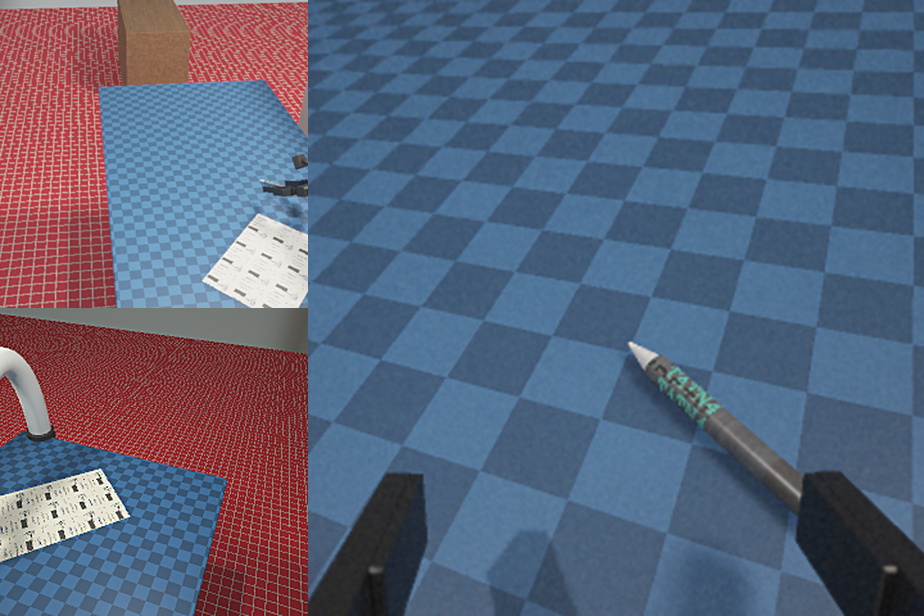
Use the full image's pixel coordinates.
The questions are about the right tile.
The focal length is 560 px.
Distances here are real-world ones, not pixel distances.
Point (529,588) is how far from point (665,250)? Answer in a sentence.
The distance separating point (665,250) and point (529,588) is roughly 136 millimeters.

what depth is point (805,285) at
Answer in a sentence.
From where the picture was taken, point (805,285) is about 210 millimeters away.

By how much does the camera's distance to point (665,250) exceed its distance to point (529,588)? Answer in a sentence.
Taking point (529,588) as the reference, point (665,250) is farther away by 90 millimeters.

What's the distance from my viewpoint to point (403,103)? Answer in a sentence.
The distance between the lens and point (403,103) is 343 millimeters.

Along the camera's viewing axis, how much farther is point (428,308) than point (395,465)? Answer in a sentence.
Behind point (395,465), at a greater camera distance, sits point (428,308), by 48 millimeters.

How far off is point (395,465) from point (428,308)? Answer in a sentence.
The Euclidean distance from point (428,308) to point (395,465) measures 68 millimeters.

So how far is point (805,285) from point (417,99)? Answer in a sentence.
Point (805,285) and point (417,99) are 263 millimeters apart.

